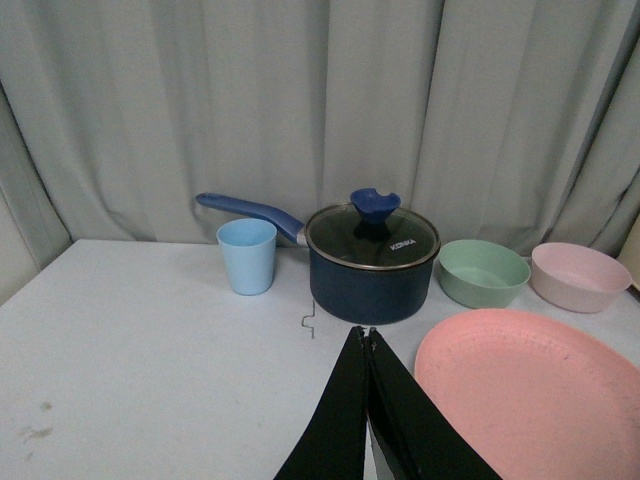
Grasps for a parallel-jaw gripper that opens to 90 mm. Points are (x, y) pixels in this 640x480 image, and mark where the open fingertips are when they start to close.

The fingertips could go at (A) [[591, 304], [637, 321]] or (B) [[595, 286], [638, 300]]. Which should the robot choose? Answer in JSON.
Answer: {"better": "B", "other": "slips"}

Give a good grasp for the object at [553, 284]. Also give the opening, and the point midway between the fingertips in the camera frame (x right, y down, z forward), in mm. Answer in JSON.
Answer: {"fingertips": [[602, 286], [629, 295]], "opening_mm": 32, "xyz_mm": [407, 62, 543]}

